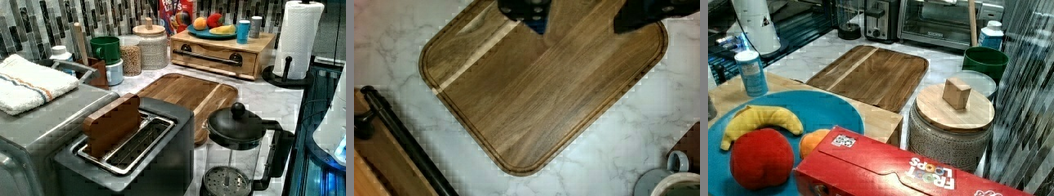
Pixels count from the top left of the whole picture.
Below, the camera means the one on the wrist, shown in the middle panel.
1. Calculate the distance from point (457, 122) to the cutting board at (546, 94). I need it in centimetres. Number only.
17.3
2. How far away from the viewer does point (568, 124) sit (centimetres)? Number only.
44.1
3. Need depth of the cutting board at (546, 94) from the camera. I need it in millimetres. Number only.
449
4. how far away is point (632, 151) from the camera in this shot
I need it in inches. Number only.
17.5
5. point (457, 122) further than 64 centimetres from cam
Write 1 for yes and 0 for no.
0
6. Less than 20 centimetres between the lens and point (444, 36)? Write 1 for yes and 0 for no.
0
